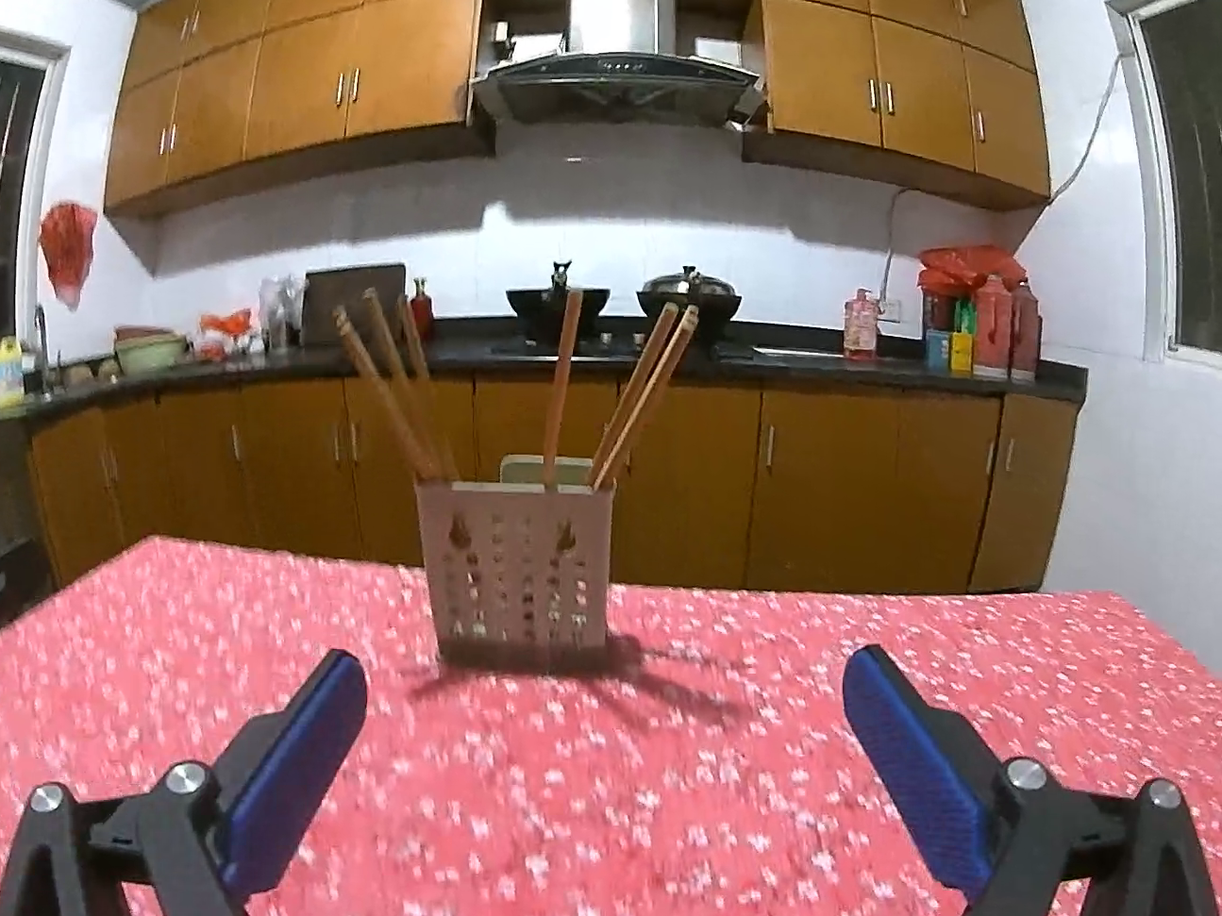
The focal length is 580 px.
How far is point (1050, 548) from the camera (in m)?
1.61
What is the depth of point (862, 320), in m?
1.85
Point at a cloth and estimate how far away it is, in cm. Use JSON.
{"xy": [653, 882], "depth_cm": 23.8}
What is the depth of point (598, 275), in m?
1.94
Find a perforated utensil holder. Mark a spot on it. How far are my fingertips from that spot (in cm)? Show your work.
Where the fingertips would meet: at (611, 655), depth ≈ 12.9 cm
Perforated utensil holder: at (516, 557), depth ≈ 38.6 cm
Forward = object depth - fingertip depth = 38.6 - 12.9 = 25.7 cm
Right of the fingertips ≈ -6.2 cm
Down from the fingertips ≈ 0.6 cm
Total distance = √(forward² + right² + down²) = √(25.7² + (-6.2)² + 0.6²) = 26.4 cm
